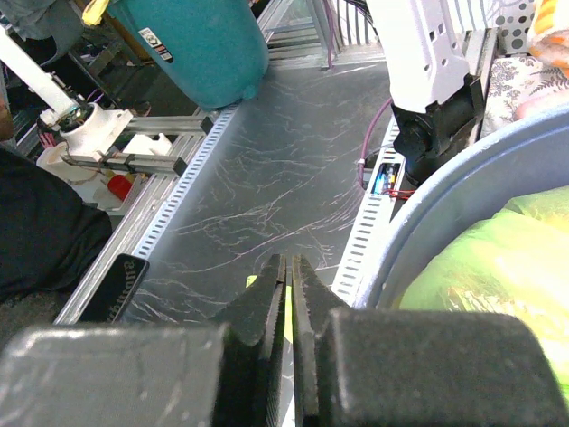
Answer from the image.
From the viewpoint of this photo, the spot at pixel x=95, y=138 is 83.1 cm away.
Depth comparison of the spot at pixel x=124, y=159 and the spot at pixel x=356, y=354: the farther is the spot at pixel x=124, y=159.
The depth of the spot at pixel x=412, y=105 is 37.2 cm.
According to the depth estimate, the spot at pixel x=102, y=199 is 223.8 cm from the camera.
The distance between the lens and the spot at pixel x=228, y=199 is 61.1 cm.
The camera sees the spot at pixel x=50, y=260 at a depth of 72.8 cm.
